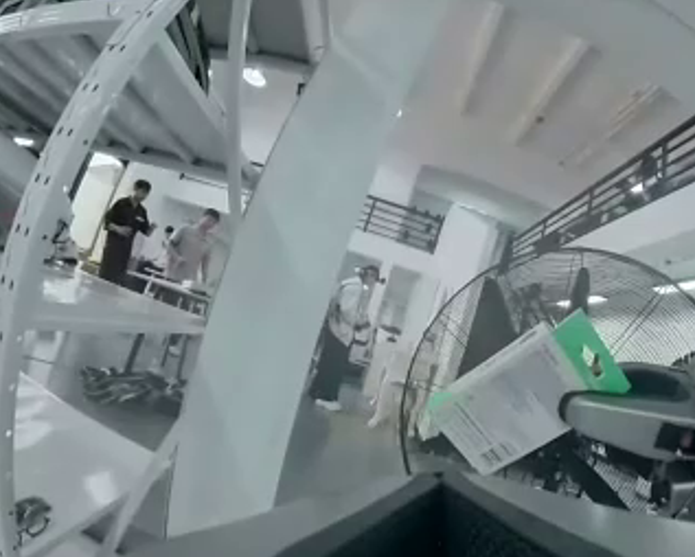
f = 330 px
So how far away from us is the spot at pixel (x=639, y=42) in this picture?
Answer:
0.964 m
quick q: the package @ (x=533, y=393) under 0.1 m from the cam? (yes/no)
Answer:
no
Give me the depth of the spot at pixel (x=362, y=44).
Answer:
0.871 m
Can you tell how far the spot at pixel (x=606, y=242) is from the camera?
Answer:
2.951 m
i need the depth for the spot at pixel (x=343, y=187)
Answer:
0.820 m
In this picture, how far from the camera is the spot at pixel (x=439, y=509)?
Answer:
0.087 m
